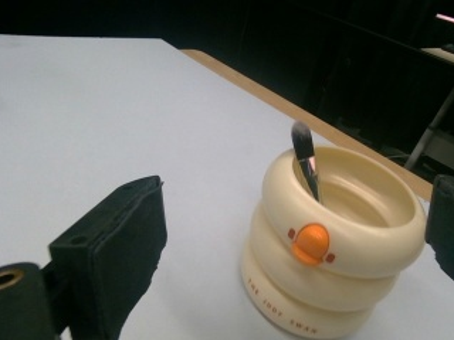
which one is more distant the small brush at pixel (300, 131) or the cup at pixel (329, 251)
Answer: the small brush
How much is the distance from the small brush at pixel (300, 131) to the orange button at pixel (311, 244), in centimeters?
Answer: 7.2 centimeters
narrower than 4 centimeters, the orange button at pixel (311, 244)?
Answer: yes
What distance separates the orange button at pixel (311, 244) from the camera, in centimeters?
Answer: 15.1 centimeters
